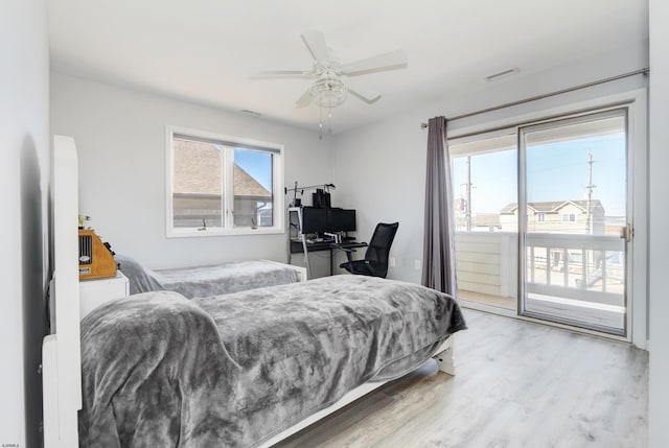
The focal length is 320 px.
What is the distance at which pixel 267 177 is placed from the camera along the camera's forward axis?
15.3 ft

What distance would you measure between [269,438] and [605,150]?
11.6 ft

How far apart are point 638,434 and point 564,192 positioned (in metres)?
2.22

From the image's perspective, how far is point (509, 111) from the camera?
3.37 m

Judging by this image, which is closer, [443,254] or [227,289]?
[227,289]

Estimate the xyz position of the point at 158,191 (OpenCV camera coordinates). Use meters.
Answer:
(-2.00, -0.37, 3.58)

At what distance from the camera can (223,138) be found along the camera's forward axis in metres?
4.10

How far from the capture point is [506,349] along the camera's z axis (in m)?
2.61

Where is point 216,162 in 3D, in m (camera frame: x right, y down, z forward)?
(-1.54, -0.81, 4.14)

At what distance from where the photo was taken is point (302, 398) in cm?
134

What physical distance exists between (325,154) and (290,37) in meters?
2.83

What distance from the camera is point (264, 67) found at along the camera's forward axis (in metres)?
2.97

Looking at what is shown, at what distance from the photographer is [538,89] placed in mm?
3125

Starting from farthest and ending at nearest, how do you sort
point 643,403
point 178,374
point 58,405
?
point 643,403
point 178,374
point 58,405

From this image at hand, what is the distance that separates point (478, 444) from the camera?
1508mm

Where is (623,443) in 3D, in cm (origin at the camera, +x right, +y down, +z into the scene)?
(138, 105, 151)

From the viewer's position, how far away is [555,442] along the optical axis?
151cm

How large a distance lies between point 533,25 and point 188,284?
3.50 meters

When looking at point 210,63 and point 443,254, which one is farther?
point 443,254

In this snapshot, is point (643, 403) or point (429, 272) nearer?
point (643, 403)

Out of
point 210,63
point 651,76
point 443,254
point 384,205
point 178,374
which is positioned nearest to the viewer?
point 651,76

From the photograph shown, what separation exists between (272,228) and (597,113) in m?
3.89

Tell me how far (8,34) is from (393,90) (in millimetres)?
3346
